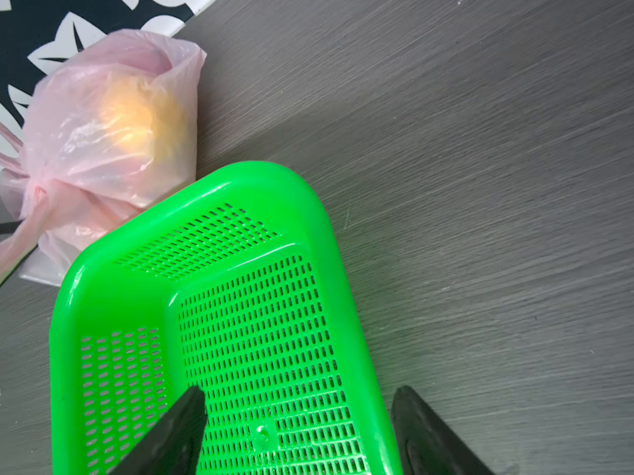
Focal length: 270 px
- Compute the lateral displacement of the plastic bag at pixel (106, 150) from the center of the fingertips. Report lengths in centimeters.
- Approximately 18 cm left.
- Give the depth of the plastic bag relative to the camera. Report lengths in centimeters.
- Approximately 25 cm.
- In the wrist-mounted camera's picture, how far above or below the tool's aim does the plastic bag appear? Report lengths in centimeters.
- Estimate: 5 cm up.
